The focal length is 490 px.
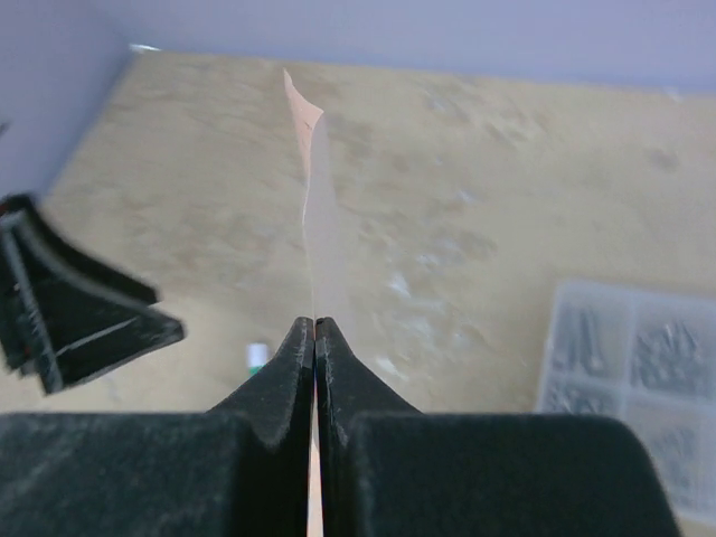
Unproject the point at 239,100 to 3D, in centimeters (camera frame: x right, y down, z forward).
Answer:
(-15.0, -21.3, 60.5)

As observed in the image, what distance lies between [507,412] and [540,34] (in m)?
0.329

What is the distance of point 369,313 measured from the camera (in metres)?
0.437

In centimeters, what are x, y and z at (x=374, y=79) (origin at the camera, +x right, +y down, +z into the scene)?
(1.7, -21.1, 54.9)

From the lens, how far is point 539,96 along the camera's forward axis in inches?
18.78

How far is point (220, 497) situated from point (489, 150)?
0.474 meters

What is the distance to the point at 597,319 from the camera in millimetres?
345

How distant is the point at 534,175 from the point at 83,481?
18.10 inches

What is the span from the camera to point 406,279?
44.1cm

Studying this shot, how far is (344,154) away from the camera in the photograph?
0.519m

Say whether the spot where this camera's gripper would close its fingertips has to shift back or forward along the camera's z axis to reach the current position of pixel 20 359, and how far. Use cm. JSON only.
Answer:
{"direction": "forward", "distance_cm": 10.5}

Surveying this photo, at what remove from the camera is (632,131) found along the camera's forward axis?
0.434m

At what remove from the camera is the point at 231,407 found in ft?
0.270

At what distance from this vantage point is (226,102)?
61.1 cm

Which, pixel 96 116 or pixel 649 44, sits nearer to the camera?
pixel 649 44

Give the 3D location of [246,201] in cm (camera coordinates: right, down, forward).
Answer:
(-12.4, -7.4, 53.4)

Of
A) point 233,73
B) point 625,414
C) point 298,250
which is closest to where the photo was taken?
point 625,414

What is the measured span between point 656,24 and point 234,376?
46.1 centimetres

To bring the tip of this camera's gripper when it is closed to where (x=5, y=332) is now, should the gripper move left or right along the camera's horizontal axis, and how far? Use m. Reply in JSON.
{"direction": "left", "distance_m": 0.177}

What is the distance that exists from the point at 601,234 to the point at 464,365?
6.02 inches

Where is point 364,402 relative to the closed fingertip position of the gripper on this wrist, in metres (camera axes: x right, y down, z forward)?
(0.015, -0.004, -0.058)

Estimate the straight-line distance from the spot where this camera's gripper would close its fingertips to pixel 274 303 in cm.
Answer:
33.1

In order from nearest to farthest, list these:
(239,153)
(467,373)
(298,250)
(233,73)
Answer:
(467,373), (298,250), (239,153), (233,73)

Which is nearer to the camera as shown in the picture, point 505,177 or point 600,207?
point 600,207

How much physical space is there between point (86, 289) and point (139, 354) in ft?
0.178

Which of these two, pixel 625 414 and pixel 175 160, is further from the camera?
pixel 175 160

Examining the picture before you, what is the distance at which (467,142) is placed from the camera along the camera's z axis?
1.574ft
